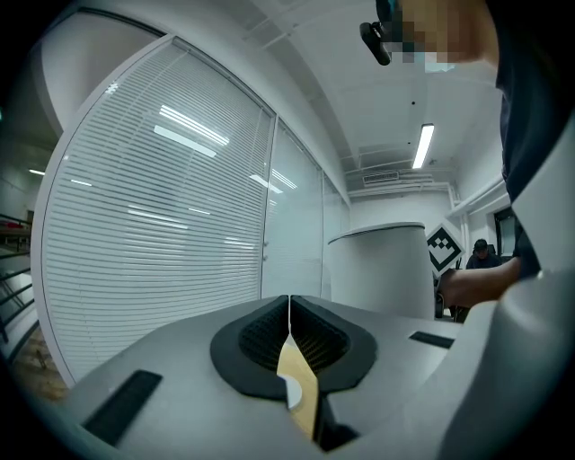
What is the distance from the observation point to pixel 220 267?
656 millimetres

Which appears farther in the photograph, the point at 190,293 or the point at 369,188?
the point at 369,188

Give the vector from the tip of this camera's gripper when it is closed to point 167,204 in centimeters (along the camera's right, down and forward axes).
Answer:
(-52.7, -15.8, 35.1)

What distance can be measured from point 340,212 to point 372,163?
1802 millimetres

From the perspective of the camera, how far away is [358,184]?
11.811 ft

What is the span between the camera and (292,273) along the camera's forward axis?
1174 mm

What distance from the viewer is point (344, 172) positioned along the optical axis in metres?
3.432

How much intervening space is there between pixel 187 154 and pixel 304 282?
4.565ft

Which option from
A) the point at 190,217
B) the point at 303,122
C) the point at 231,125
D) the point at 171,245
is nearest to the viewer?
the point at 171,245

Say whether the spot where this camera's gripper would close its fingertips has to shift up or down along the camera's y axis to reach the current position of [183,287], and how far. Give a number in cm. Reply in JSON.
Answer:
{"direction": "down", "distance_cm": 21.2}

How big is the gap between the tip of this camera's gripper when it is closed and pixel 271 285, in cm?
91.6

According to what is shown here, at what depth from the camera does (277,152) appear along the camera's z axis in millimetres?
1109

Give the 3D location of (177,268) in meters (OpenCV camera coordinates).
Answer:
(-0.484, 0.172, 0.479)

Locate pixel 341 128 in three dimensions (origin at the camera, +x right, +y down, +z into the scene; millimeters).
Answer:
(1024, -1952, 2166)

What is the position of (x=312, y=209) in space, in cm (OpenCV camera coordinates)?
(28.2, -22.9, 160.8)

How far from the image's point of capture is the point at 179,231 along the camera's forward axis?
0.502 meters

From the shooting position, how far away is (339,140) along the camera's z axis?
8.506 feet

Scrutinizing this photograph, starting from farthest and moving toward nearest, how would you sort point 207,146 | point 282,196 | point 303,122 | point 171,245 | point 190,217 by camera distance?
1. point 303,122
2. point 282,196
3. point 207,146
4. point 190,217
5. point 171,245

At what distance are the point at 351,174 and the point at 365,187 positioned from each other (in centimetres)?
52.1

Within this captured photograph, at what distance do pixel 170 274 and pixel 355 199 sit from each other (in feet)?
14.432

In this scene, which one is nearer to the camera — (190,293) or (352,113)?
(190,293)

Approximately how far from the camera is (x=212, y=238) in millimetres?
633

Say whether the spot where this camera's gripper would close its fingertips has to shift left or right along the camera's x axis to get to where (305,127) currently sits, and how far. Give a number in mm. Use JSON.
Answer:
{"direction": "right", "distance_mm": 214}

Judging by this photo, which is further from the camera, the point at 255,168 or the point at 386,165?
the point at 386,165

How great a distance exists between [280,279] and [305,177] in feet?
3.788

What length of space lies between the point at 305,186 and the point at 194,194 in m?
1.164

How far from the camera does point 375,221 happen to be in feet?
11.336
